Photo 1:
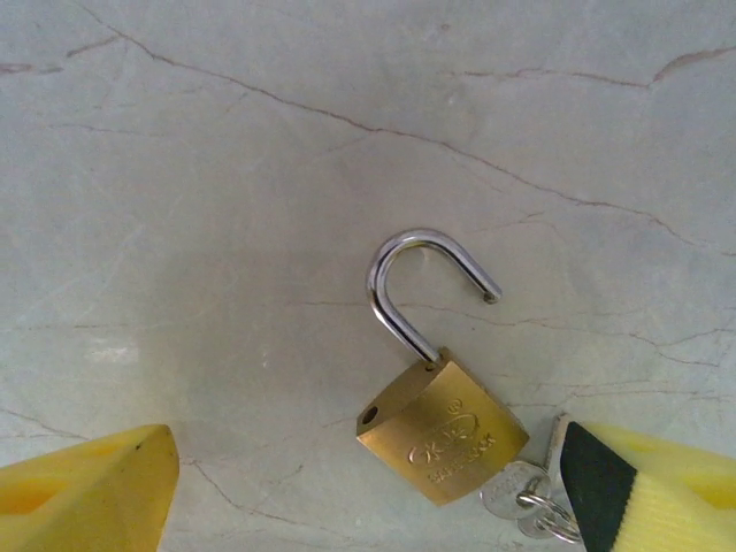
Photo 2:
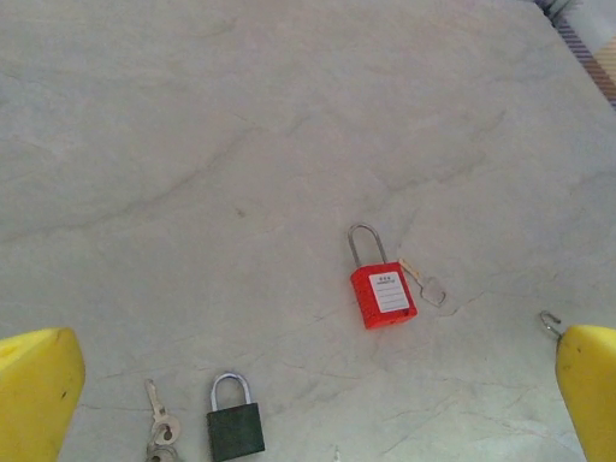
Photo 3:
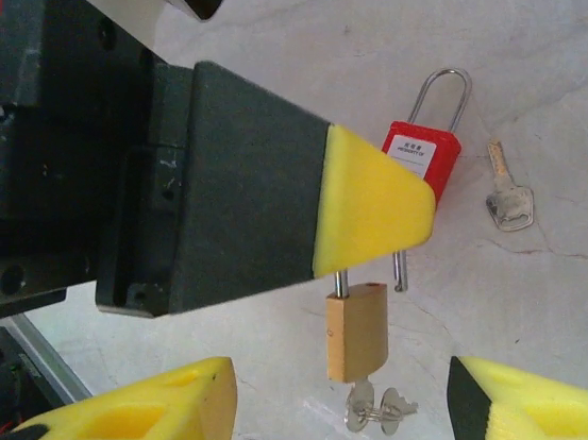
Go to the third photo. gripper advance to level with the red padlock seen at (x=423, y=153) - 15 cm
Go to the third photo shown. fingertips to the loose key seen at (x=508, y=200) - 16 cm
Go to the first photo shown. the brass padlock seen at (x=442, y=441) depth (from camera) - 9 cm
